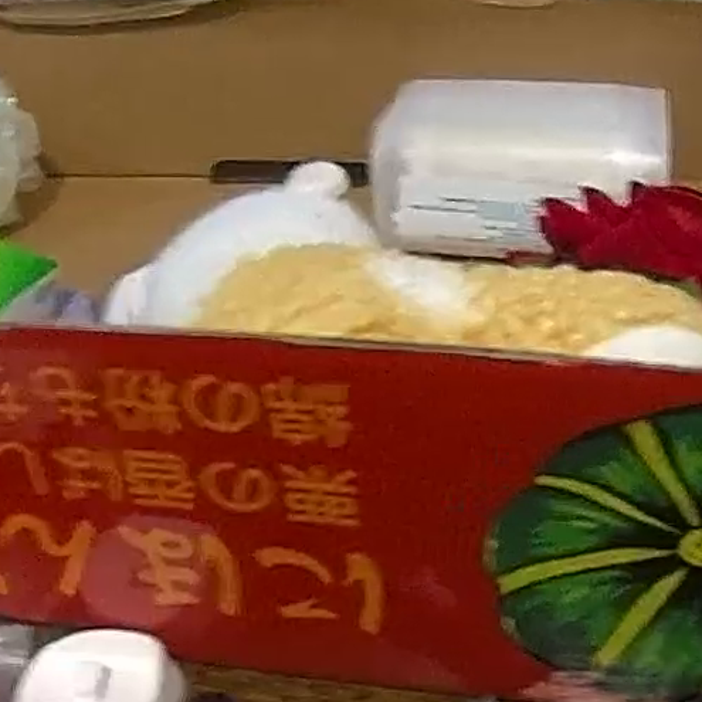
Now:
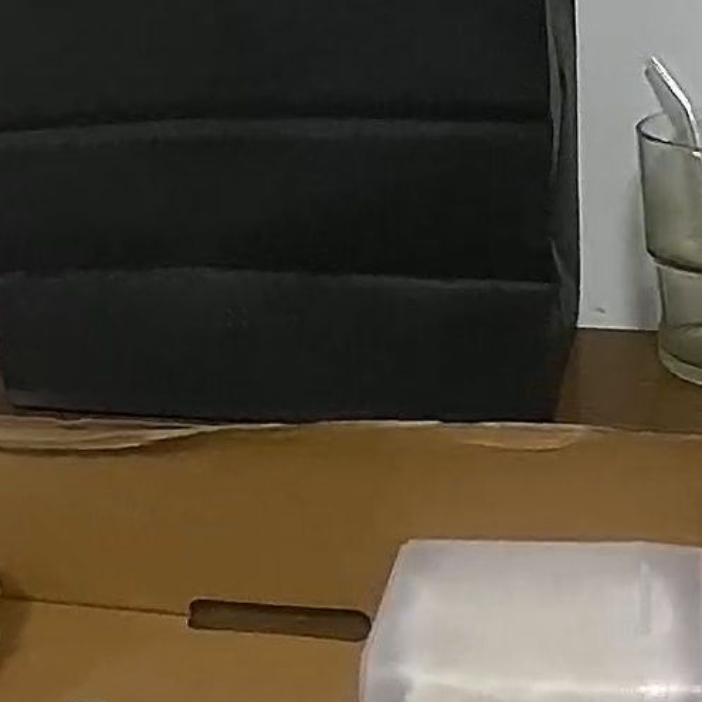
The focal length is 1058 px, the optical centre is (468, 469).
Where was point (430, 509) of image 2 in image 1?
[431, 62]
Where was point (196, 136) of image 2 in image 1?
out of view
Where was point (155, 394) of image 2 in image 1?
hidden
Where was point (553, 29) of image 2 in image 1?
out of view
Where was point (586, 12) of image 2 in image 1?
out of view
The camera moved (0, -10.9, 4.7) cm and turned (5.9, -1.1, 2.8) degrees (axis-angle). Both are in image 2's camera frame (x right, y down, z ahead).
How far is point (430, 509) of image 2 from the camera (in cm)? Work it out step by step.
In image 1: (431, 62)
Lens distortion: too large to triangulate
Depth by eye ≈ 29.1 cm
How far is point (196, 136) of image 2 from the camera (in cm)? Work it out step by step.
In image 1: out of view, so can't triangulate
Depth by eye ≈ 38.7 cm
